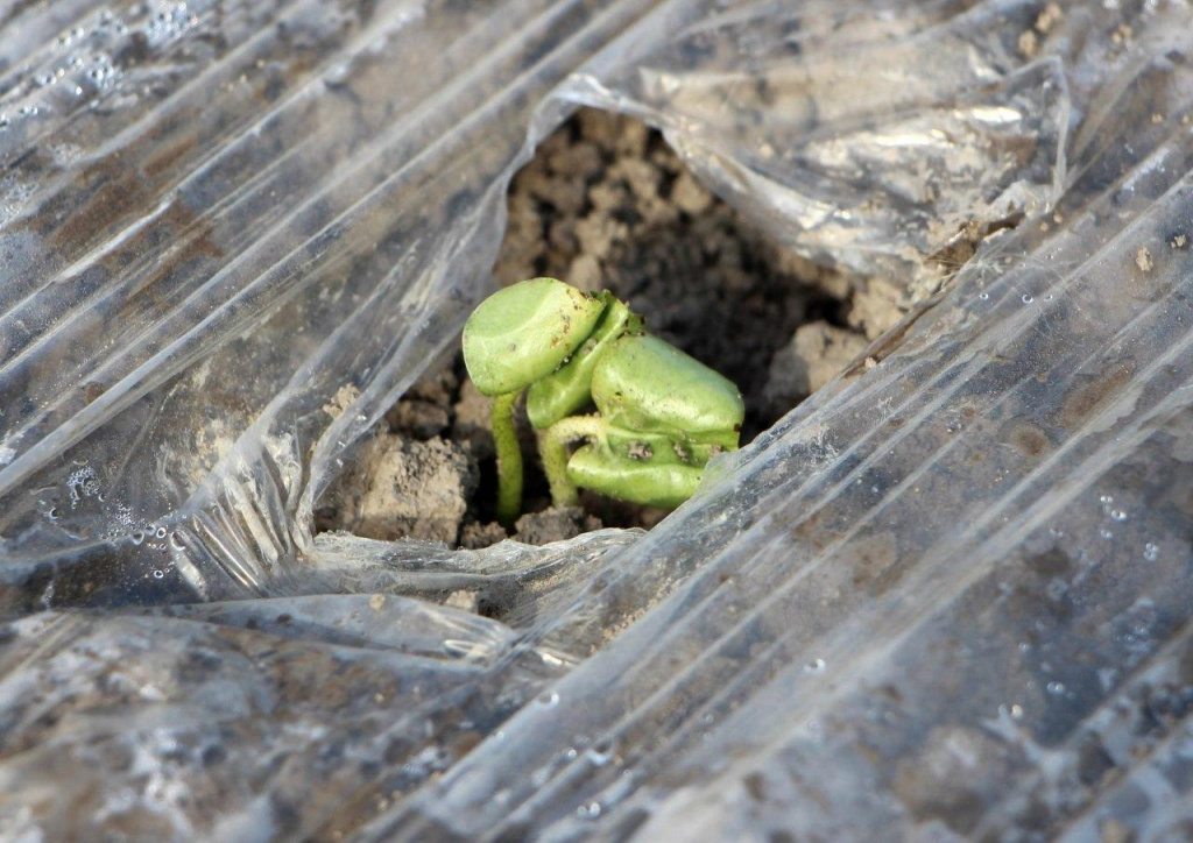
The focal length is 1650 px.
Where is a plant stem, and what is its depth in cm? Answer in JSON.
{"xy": [507, 458], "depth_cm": 17.7}
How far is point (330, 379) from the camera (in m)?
0.174
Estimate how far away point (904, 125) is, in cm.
18.0
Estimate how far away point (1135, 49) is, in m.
0.177
